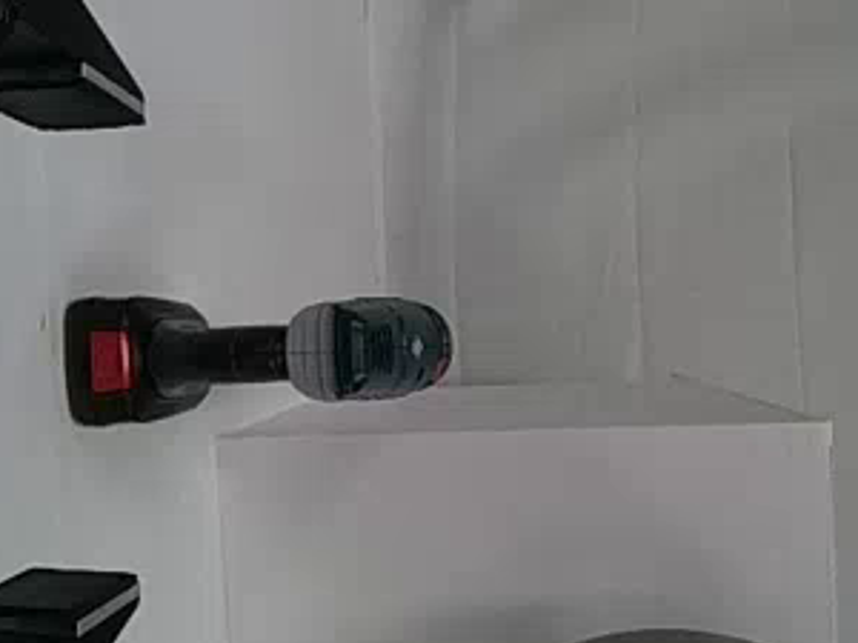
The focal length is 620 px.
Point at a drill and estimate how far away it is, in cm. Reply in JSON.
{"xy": [364, 350], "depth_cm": 26.2}
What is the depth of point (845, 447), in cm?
91.1
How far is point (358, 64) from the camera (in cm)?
93.2
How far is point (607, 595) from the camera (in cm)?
40.2
